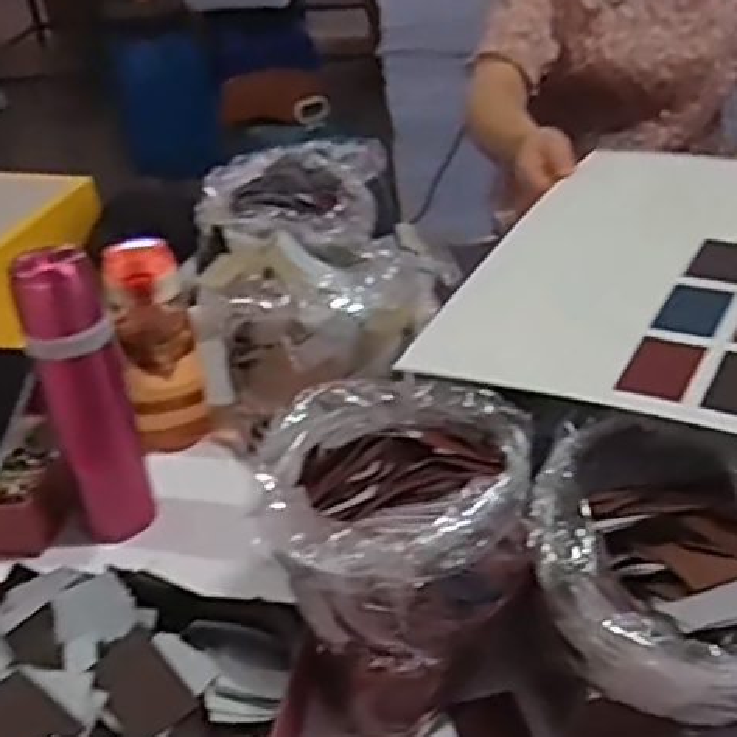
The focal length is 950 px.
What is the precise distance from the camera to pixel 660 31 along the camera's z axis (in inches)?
54.37

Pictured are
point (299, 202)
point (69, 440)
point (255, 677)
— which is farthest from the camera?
point (299, 202)

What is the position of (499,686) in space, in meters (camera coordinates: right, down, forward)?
(0.094, 0.228, 0.662)

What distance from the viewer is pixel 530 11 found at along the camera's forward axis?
131.5 cm

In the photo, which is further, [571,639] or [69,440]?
[69,440]

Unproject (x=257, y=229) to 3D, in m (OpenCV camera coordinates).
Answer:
(-0.112, -0.140, 0.995)

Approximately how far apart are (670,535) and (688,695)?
0.348ft

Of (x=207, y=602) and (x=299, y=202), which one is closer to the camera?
(x=207, y=602)

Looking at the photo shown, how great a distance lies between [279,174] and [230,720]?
731 mm

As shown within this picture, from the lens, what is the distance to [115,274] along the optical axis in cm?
85.5

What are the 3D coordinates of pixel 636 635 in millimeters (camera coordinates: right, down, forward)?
(153, 152, 525)

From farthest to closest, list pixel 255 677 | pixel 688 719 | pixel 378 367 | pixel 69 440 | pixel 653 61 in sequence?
pixel 653 61, pixel 378 367, pixel 69 440, pixel 255 677, pixel 688 719

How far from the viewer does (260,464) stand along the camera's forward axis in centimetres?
90.4

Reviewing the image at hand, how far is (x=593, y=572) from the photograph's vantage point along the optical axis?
1.837ft

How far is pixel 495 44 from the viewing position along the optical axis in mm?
1341

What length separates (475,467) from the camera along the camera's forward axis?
657mm

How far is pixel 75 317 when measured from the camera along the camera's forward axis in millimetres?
738

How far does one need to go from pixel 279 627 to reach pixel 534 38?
94.8cm

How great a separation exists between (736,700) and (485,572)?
0.163m

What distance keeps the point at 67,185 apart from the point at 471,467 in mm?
805

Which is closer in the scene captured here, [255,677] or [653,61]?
[255,677]

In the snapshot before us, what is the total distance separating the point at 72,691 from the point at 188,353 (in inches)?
15.34

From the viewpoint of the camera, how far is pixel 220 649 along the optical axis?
0.654 metres
